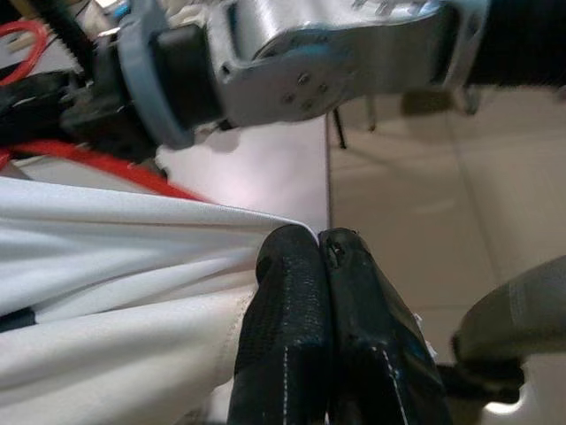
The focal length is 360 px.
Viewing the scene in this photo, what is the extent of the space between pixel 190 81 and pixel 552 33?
0.141 meters

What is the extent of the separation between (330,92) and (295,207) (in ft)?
0.584

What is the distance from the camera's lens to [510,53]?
0.139 meters

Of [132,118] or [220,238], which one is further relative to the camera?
[132,118]

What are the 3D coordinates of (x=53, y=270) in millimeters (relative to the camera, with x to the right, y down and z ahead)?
(-65, 16, 101)

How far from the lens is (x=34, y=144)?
0.156 meters

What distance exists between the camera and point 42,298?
9.9cm

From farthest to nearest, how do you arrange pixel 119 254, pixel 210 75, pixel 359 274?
pixel 210 75
pixel 119 254
pixel 359 274

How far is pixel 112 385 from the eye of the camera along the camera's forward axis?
8.8cm

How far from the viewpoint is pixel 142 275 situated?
10.3 cm

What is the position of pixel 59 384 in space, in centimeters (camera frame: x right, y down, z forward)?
(-5.4, 4.1, 8.6)

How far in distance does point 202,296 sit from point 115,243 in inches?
1.18

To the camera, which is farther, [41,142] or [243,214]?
[41,142]

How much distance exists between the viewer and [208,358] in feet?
0.305

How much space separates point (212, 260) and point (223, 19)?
0.324 ft

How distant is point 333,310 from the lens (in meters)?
0.064

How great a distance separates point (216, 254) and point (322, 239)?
1.33 inches

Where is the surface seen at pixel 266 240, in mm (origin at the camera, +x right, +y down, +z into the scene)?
(-4, 7, 89)

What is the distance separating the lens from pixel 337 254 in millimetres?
77

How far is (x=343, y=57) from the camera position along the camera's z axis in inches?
5.40

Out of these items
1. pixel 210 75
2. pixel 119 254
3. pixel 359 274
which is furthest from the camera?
pixel 210 75

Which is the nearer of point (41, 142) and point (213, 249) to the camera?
point (213, 249)

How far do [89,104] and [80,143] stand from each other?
0.064ft
